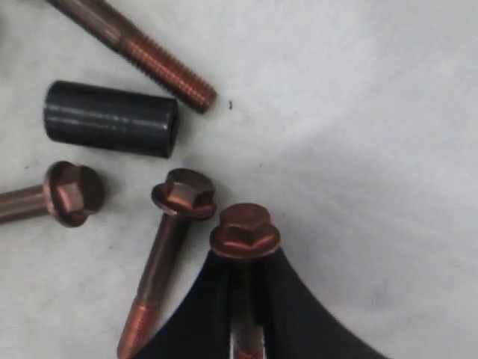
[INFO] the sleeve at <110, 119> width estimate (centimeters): 1.7
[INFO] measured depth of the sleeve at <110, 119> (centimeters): 9.8
